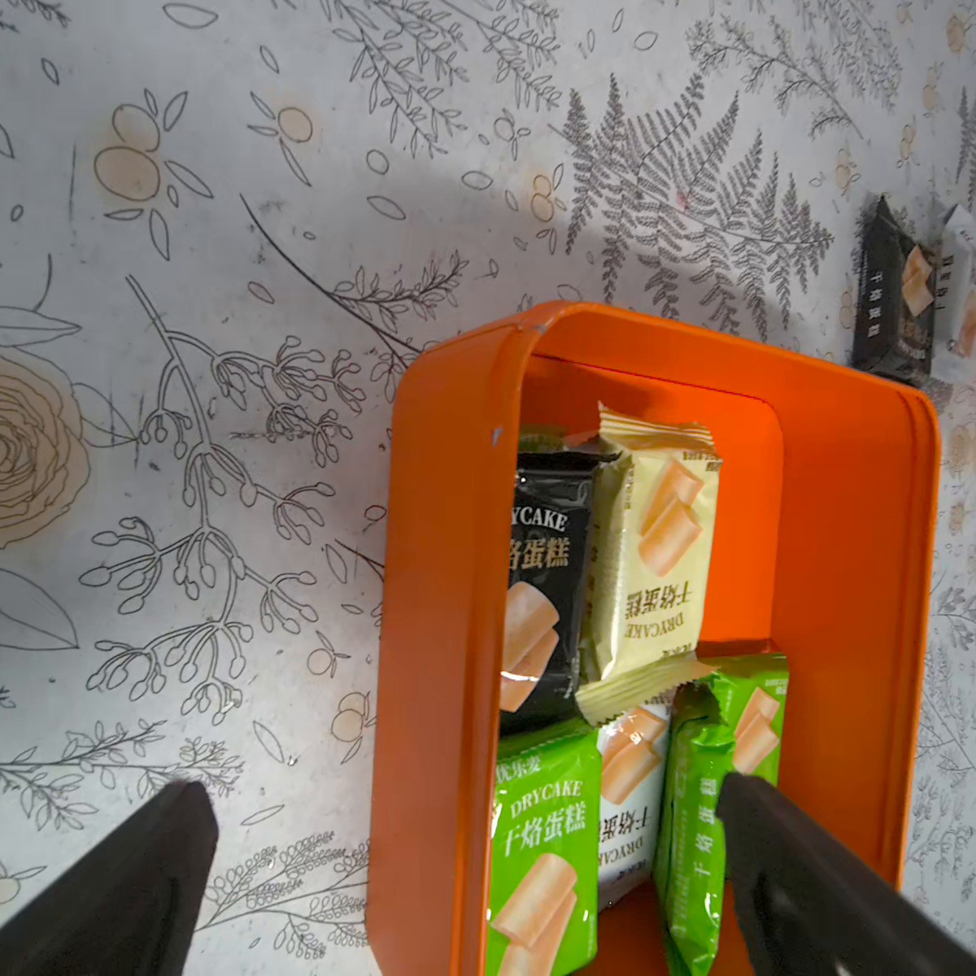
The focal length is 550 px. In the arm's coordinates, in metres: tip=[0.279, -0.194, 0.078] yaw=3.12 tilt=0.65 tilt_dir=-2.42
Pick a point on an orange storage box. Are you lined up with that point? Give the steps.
Orange storage box: pixel (424, 592)
Going straight down, the gripper lands at: (332, 669)
Gap right in the image ≈ 0.014 m
Gap up in the image ≈ 0.025 m
Image right, in the arm's axes = (cos(yaw), sin(yaw)) = (cos(3.12), sin(3.12)) = (-1.000, 0.022)
Image up, in the arm's axes = (-sin(yaw), cos(yaw)) = (-0.022, -1.000)
Move = gap right · image right + gap up · image up = 0.014 · (-1.000, 0.022) + 0.025 · (-0.022, -1.000) = (-0.015, -0.025) m
Goal = tip + move = (0.279, -0.194) + (-0.015, -0.025) = (0.264, -0.219) m
Length of the move = √((-0.015)² + (-0.025)²) = 0.029 m
Lined up (within 0.02 m)? 0.029 ≥ 0.02, so no
